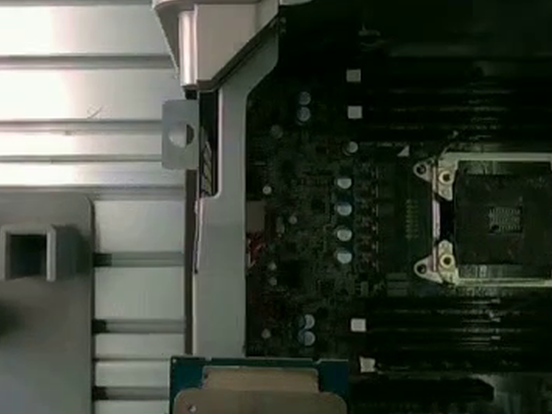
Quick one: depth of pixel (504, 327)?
14.0 inches
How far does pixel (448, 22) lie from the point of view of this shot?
11.4 inches
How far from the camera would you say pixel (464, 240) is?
14.0 inches
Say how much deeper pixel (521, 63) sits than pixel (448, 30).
2.0 inches
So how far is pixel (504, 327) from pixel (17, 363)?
11.0 inches
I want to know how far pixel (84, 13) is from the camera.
14.4 inches
